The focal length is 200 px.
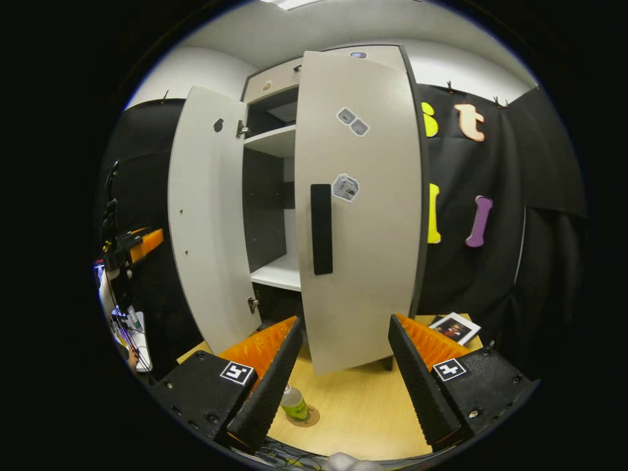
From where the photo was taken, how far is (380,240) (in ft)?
1.13

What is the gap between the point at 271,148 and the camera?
577 mm

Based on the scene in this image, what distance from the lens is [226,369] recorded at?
6.3 cm

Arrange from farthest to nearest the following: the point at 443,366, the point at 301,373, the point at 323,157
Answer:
the point at 301,373, the point at 323,157, the point at 443,366

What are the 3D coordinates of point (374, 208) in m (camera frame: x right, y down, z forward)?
(0.104, -0.055, 0.332)

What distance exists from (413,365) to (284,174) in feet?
2.54

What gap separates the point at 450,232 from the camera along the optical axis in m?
0.82

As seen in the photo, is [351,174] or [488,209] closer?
[351,174]

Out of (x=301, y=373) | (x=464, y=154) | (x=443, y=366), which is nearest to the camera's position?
(x=443, y=366)

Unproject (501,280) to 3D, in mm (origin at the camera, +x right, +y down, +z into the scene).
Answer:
(1075, 268, 703)

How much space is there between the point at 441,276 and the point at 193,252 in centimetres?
110.3

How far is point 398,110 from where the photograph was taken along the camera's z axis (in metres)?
0.31

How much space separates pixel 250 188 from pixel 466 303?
4.195 feet

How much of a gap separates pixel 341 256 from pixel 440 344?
0.25 metres

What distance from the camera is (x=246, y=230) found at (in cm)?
58.8

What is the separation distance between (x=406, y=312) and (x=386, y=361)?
29.2cm

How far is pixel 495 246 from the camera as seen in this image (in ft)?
2.33

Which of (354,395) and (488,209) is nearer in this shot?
(354,395)

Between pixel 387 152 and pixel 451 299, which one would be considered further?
pixel 451 299

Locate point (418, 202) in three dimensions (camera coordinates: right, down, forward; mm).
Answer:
(209, -81, 356)

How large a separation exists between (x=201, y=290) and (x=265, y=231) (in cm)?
32.2

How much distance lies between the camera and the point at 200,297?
1.377 ft

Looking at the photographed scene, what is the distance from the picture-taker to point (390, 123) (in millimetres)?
311
